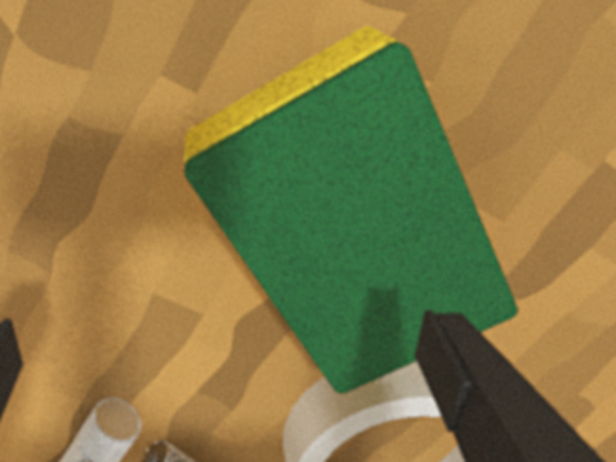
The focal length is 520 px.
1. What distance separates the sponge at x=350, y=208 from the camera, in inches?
6.1 in
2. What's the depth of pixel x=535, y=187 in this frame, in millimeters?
203 mm
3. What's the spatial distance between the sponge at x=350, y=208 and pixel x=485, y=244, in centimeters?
4.5 cm
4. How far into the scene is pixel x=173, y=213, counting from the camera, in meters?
0.181 m
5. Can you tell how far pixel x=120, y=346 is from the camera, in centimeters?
20.6 cm
